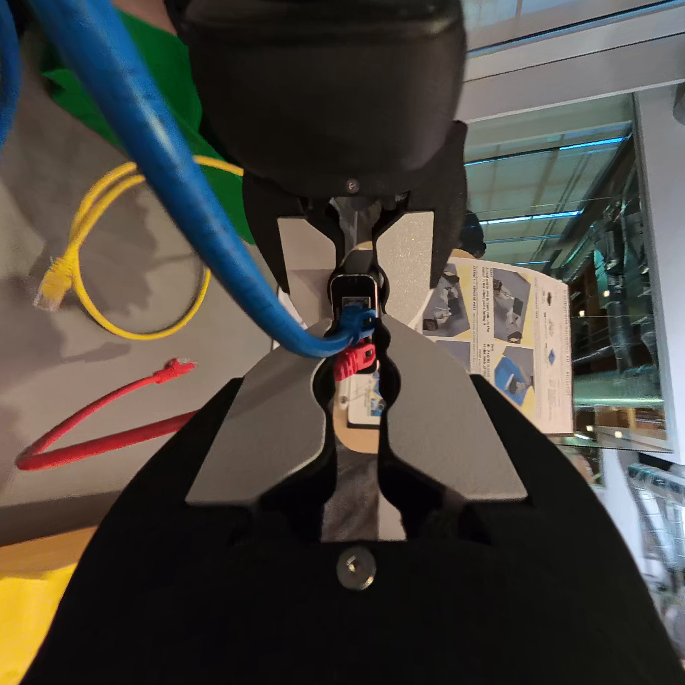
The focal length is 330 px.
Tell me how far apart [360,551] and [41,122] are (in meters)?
0.38

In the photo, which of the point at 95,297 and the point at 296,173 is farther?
the point at 95,297

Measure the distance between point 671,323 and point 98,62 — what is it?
3249 millimetres

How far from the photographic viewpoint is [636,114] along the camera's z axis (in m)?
2.52

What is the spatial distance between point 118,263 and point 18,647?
0.29 meters

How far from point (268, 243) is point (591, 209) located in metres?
6.03

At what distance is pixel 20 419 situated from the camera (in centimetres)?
25.9

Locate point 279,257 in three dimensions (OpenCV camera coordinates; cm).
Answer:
(-3.0, -4.1, 16.0)

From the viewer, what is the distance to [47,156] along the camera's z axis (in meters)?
0.27

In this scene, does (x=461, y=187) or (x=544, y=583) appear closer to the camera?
(x=544, y=583)

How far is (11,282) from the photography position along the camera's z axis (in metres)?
0.25

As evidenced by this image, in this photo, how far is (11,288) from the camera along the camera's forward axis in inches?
9.95

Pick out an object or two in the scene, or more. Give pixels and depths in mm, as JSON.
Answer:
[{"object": "red plug", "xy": [354, 361], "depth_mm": 138}, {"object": "blue plug", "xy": [357, 320], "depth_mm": 141}, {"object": "yellow plug", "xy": [55, 283], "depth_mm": 256}, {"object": "printed sheet", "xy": [515, 350], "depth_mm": 530}, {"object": "switch", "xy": [352, 287], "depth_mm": 157}]

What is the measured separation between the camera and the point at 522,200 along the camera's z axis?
4.72 m

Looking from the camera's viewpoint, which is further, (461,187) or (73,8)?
(461,187)

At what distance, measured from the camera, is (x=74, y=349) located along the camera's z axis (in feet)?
0.95

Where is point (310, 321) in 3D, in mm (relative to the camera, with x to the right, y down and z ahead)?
(-17, -12, 182)

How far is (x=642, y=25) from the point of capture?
2353mm
